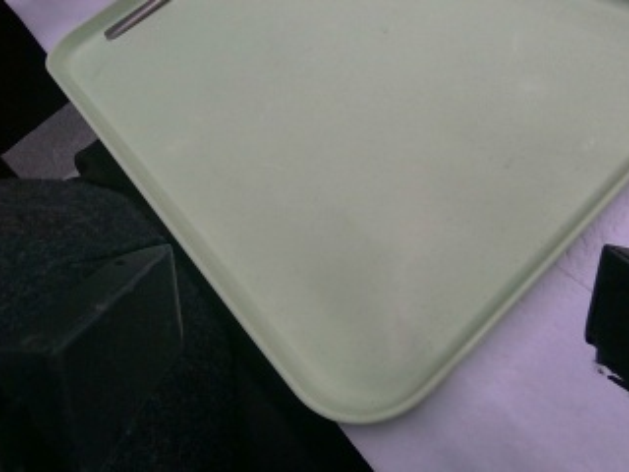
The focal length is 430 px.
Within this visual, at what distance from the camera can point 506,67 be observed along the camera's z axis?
22.4cm

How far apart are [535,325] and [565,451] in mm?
44

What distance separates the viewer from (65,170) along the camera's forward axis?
1.17m

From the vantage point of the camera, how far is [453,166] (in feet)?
0.67

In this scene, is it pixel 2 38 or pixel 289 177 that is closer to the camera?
pixel 289 177

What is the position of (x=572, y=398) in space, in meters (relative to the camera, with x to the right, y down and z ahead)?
(0.093, 0.058, 0.146)

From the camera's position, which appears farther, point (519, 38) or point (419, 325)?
point (519, 38)

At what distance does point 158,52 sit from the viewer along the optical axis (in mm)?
324

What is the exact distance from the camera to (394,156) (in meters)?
0.22

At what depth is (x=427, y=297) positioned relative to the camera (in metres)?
0.18

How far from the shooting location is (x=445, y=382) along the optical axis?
6.35 inches

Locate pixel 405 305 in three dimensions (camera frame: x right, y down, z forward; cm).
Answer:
(3.9, 2.9, 17.8)

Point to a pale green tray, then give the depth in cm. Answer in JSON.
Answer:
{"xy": [370, 168], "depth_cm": 21.8}

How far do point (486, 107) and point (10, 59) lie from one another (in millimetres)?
1326

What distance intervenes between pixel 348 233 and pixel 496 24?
15.6cm

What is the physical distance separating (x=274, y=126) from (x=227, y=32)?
0.11m

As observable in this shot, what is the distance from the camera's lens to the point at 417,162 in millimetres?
211

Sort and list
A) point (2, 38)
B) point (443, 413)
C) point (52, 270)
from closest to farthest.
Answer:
point (443, 413)
point (52, 270)
point (2, 38)
